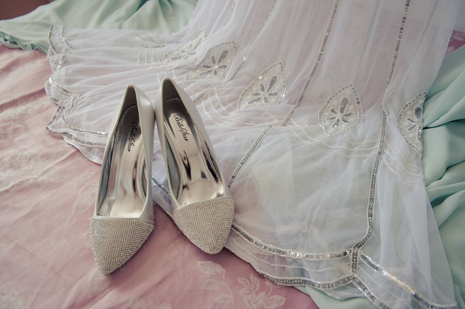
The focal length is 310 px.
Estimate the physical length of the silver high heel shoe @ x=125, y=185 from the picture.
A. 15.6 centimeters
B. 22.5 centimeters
B
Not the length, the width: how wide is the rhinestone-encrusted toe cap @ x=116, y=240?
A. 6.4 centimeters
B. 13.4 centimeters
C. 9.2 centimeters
A
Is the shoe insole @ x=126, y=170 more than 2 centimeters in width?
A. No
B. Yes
B
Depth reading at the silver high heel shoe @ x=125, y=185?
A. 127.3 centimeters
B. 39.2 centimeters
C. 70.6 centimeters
B
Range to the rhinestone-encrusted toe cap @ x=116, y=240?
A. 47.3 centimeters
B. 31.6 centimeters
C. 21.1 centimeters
B
